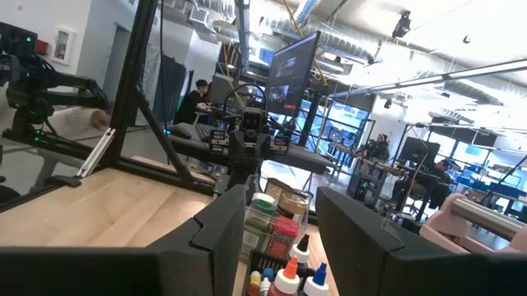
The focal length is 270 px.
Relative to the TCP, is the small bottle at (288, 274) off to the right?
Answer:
yes
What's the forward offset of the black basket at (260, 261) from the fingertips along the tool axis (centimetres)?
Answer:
24.5
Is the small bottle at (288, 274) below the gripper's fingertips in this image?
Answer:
yes
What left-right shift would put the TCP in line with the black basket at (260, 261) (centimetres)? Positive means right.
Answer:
-1.2
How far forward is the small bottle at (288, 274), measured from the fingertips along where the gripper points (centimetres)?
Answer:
14.4
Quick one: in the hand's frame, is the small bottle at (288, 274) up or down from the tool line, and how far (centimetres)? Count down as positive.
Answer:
19.0
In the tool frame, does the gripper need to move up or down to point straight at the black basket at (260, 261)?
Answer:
down
